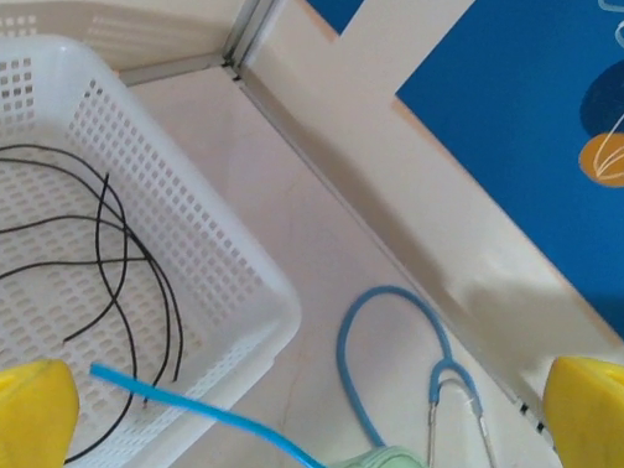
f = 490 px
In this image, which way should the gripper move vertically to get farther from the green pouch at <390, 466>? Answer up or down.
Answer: up
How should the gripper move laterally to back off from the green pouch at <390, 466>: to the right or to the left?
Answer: left
